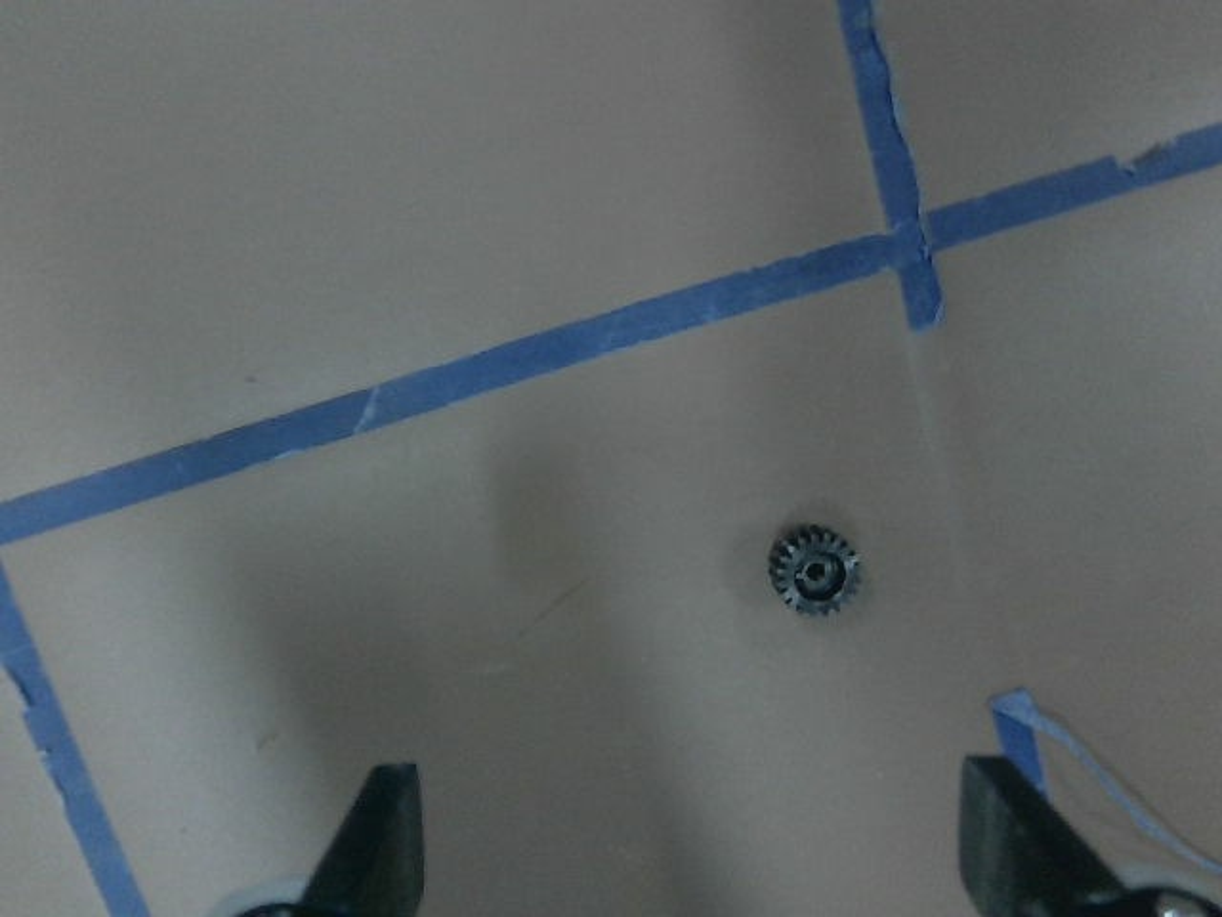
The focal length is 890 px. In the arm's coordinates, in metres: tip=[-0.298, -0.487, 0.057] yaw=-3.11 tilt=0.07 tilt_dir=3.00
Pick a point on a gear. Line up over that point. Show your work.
Gear: at (812, 562)
Going straight down, the gripper lands at: (647, 648)
Offset right in the image ~ 0.042 m
Offset up in the image ~ 0.023 m
Image right, in the arm's axes = (cos(yaw), sin(yaw)) = (cos(-3.11), sin(-3.11)) = (-1.000, -0.032)
Image up, in the arm's axes = (-sin(yaw), cos(yaw)) = (0.032, -1.000)
Move = offset right * image right + offset up * image up = 0.042 * (-1.000, -0.032) + 0.023 * (0.032, -1.000) = (-0.041, -0.024) m
Target = tip + move = (-0.298, -0.487) + (-0.041, -0.024) = (-0.339, -0.511) m
Length of the move = sqrt((-0.041)**2 + (-0.024)**2) = 0.048 m
Lined up before moving (within 0.02 m)? 0.048 >= 0.02, so no
